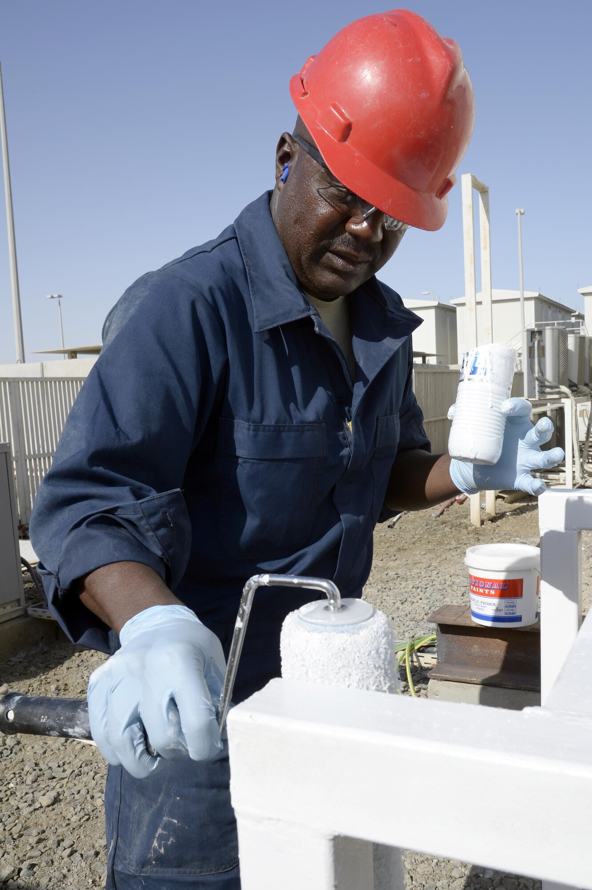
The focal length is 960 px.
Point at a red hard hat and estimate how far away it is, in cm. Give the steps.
Position in the image: (389, 112)
Edges: (361, 19), (427, 228)
Size in pixels = sqrt((427 - 361)^2 + (228 - 19)^2) = 219 px
True size ≈ 24.6 cm
Distance from the camera = focal length * true size / size in pixels = 960 * 24.6 / 219 = 107.8 cm
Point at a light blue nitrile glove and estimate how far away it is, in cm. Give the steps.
Position in the image: (158, 692)
Edges: (131, 774), (185, 607)
Size in pixels = sqrt((185 - 131)^2 + (774 - 607)^2) = 176 px
True size ≈ 15.1 cm
Distance from the camera = focal length * true size / size in pixels = 960 * 15.1 / 176 = 82.4 cm
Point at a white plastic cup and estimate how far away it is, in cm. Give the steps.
Position in the image: (482, 404)
Edges: (471, 463), (493, 342)
Size in pixels = sqrt((493 - 471)^2 + (463 - 342)^2) = 123 px
True size ≈ 13.7 cm
Distance from the camera = focal length * true size / size in pixels = 960 * 13.7 / 123 = 106.9 cm
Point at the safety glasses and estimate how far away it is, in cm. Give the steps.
Position in the image: (345, 194)
Edges: (292, 137), (403, 231)
Size in pixels = sqrt((403 - 292)^2 + (231 - 137)^2) = 145 px
True size ≈ 16.7 cm
Distance from the camera = focal length * true size / size in pixels = 960 * 16.7 / 145 = 110.6 cm
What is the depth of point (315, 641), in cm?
67.6
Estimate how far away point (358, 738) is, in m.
0.607
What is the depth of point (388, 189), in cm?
109.0
